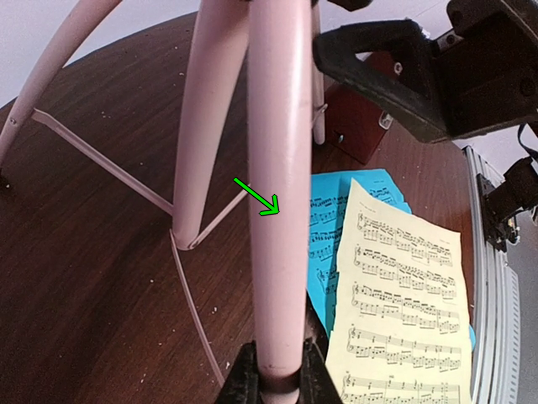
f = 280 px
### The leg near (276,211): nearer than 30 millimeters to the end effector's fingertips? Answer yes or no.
no

